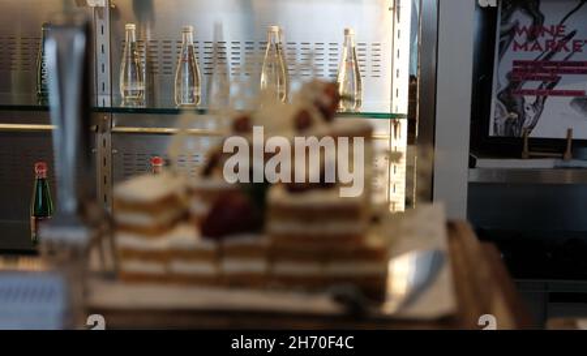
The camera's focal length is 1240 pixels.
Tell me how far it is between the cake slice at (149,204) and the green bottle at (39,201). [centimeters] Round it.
roughly 196 cm
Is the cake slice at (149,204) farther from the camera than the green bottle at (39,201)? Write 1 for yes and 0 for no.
0
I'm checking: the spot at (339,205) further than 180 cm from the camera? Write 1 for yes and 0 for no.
0
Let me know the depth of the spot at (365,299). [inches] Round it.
roughly 52 in
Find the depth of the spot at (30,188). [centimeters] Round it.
roughly 336 cm
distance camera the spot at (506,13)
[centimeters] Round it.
roughly 301 cm
